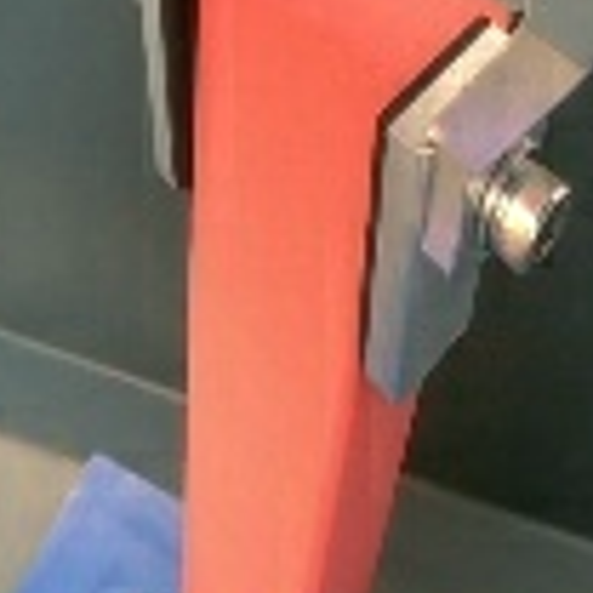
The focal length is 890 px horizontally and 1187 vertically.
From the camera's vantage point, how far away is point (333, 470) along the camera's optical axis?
0.154 metres

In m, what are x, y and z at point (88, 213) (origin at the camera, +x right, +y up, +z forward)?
(-0.076, 0.022, 0.325)

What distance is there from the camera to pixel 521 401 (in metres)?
0.290

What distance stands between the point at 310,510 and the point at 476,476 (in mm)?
161

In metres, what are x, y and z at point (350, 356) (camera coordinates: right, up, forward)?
(0.008, -0.007, 0.139)

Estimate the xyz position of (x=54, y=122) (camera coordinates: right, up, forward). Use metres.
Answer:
(-0.085, 0.045, 0.314)

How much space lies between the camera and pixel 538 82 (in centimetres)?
10.9

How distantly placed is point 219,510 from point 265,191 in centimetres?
6.5

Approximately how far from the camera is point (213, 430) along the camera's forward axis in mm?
174

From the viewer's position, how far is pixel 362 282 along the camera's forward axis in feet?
0.427

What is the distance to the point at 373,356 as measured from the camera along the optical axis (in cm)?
13.3

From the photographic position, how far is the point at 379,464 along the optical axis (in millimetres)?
164

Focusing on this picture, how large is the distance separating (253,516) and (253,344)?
0.109 ft

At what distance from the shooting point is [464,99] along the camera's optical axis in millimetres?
110

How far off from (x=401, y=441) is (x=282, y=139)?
0.056 meters

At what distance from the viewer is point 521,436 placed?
295mm
